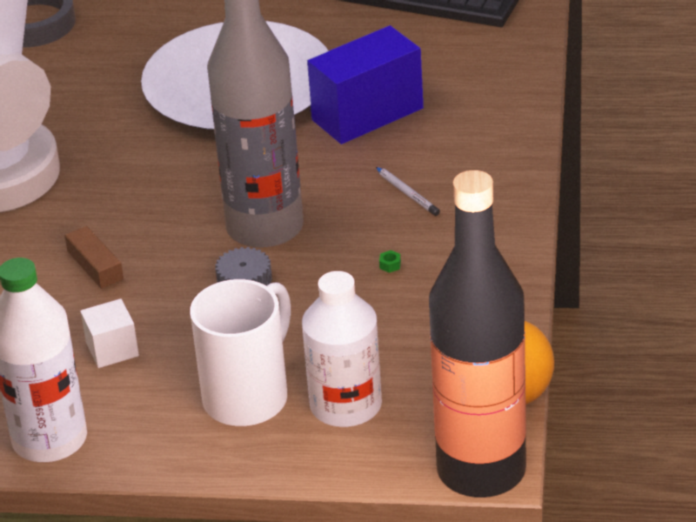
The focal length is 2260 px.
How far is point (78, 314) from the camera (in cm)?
209.9
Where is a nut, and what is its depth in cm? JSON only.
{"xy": [390, 261], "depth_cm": 213.3}
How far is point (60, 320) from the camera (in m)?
1.88
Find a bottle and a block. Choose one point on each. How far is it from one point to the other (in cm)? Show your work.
Bottle: pixel (342, 354), depth ≈ 190.7 cm
Block: pixel (110, 333), depth ≈ 202.1 cm
Offset in the image plane ≈ 20.9 cm
Depth offset = 202.1 - 190.7 = 11.4 cm
Total distance = sqrt(offset in the image plane^2 + depth offset^2) = sqrt(20.9^2 + 11.4^2) = 23.8 cm
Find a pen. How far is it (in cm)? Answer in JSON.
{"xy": [409, 191], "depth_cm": 220.5}
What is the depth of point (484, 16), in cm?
243.2
